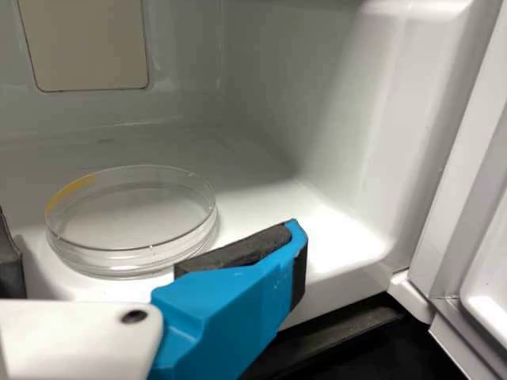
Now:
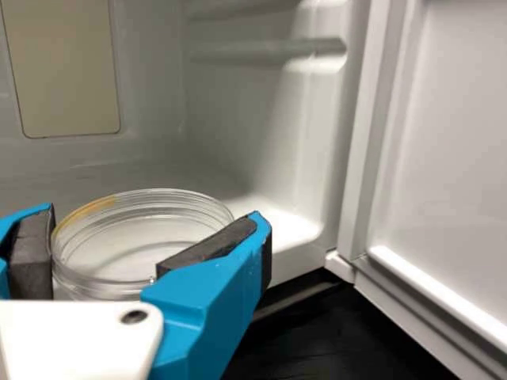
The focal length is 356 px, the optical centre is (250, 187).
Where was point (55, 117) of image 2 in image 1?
[71, 66]
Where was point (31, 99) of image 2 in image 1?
[42, 43]
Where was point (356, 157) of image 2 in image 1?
[467, 156]
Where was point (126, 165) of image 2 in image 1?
[152, 128]
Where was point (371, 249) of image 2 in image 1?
[467, 298]
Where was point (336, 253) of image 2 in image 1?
[406, 277]
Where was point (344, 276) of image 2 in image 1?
[416, 312]
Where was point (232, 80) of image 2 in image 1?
[284, 27]
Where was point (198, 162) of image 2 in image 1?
[236, 129]
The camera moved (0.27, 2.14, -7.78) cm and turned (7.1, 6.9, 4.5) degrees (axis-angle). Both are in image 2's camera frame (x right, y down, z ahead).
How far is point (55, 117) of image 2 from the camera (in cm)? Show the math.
Same point in image 1: (71, 66)
Lens distortion: small
Without the rotation = (71, 66) rotated by (-7.1, -6.9, -4.5) degrees = (13, 123)
Shift in x = 13 − 55 = -42 px
Pixels from centre = 13 − 250 = -237 px
Depth = (focal length × move right − pixels from centre × move ahead) / shift = (356 × 0.27 − (-237) × (-7.78)) / (-42) = (96.12 − 1843.86) / (-42) = -1747.74 / (-42) = 41.6 cm
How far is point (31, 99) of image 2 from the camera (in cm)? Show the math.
Same point in image 1: (42, 43)
Lens distortion: small
Without the rotation = (42, 43) rotated by (-7.1, -6.9, -4.5) degrees = (-20, 101)
Shift in x = -20 − 31 = -51 px
Pixels from centre = -20 − 250 = -270 px
Depth = (focal length × move right − pixels from centre × move ahead) / shift = (356 × 0.27 − (-270) × (-7.78)) / (-51) = (96.12 − 2100.6) / (-51) = -2004.48 / (-51) = 39.3 cm
